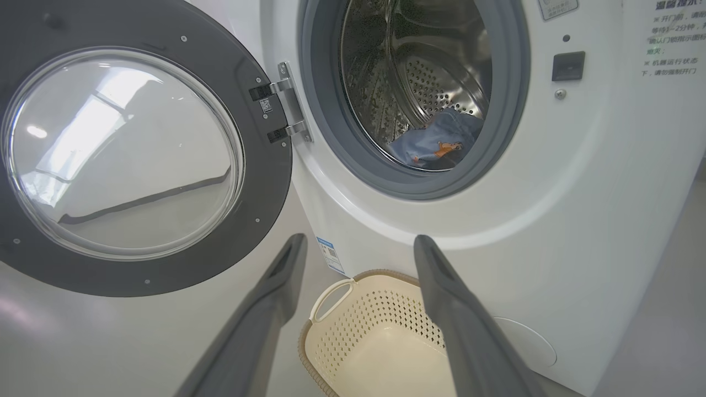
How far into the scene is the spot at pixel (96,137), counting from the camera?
0.341 m

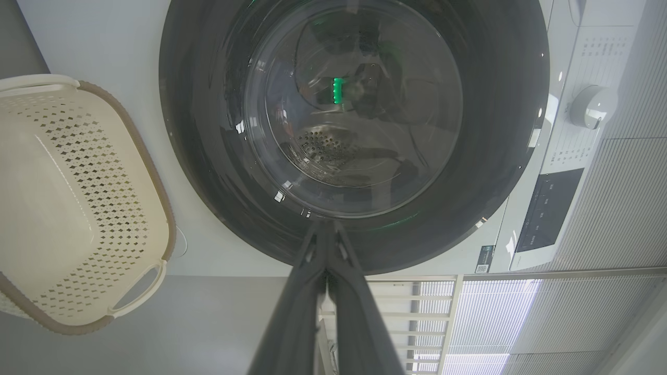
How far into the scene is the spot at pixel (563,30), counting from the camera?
0.298 m

